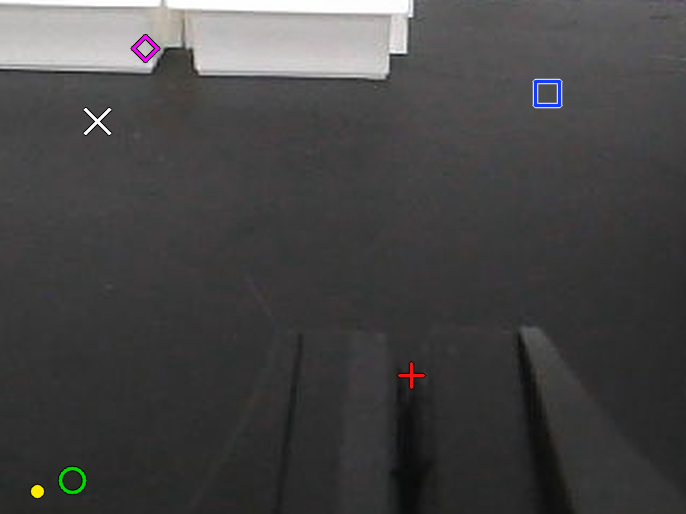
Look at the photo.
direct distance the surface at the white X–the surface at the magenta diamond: 9 cm
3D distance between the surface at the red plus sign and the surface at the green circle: 29 cm
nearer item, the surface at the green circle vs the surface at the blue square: the surface at the green circle
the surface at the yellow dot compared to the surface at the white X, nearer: the surface at the yellow dot
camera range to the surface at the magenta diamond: 72 cm
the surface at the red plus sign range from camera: 11 cm
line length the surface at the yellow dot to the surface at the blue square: 45 cm
